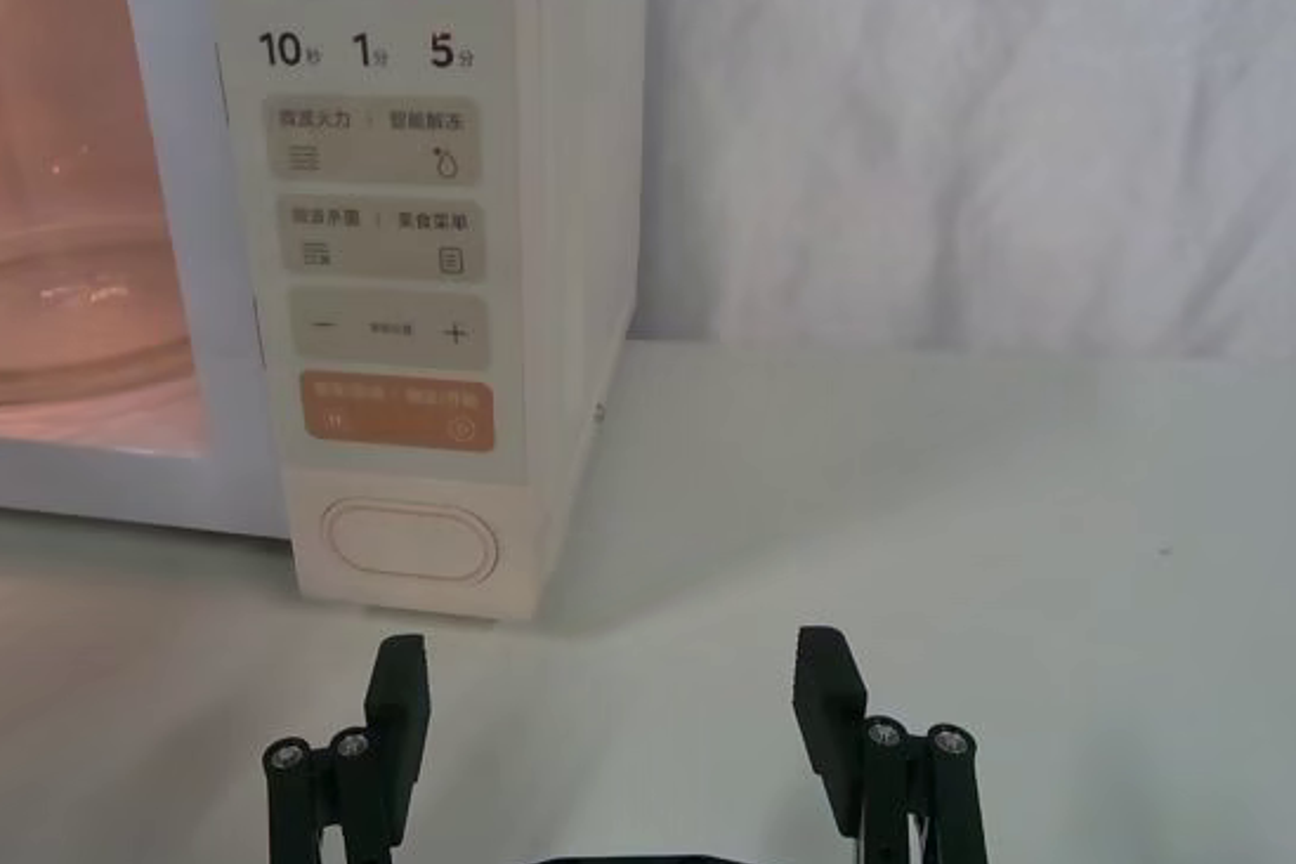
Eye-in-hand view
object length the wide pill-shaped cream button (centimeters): 5.8
